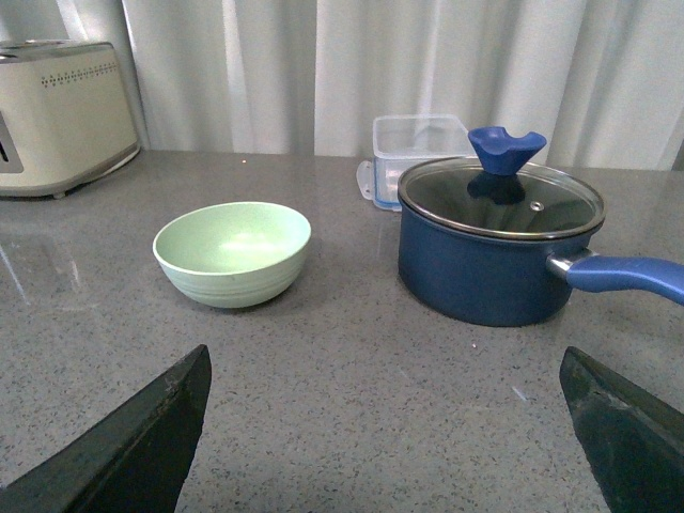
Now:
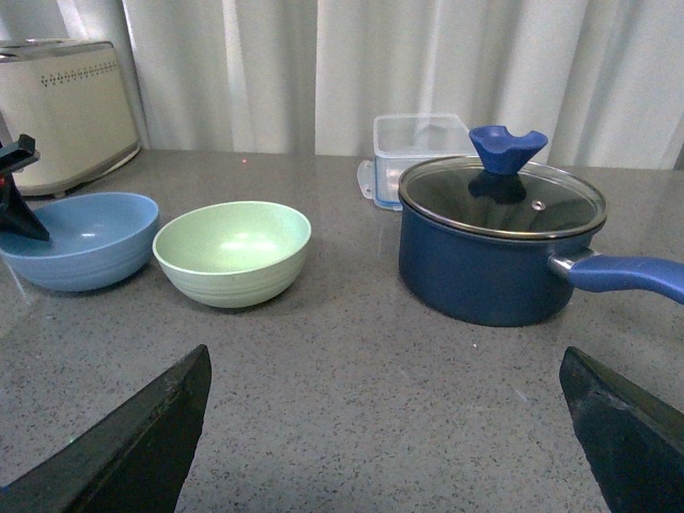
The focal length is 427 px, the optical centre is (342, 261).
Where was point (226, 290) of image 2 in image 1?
[226, 290]
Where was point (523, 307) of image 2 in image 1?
[521, 307]
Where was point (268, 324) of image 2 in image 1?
[268, 324]
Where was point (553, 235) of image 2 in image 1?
[551, 236]
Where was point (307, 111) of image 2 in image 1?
[306, 112]
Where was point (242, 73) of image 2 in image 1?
[241, 74]
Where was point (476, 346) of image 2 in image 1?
[475, 346]
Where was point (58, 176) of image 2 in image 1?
[57, 177]
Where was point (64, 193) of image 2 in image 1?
[64, 194]
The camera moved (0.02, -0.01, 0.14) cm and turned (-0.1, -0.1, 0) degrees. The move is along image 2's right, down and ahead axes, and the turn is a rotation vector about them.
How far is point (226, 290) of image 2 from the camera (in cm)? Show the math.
In image 1: (226, 290)
Lens distortion: small
Without the rotation = (226, 290) rotated by (0.1, 0.1, 0) degrees = (227, 289)
Shift in x = 227 − 226 = 1 px, too small to triangulate
Depth by eye ≈ 31.8 cm
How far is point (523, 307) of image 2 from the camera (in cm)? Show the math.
In image 1: (521, 307)
Lens distortion: small
Without the rotation = (521, 307) rotated by (0.1, 0.1, 0) degrees = (522, 306)
Shift in x = 522 − 523 = -1 px, too small to triangulate
Depth by eye ≈ 32.7 cm
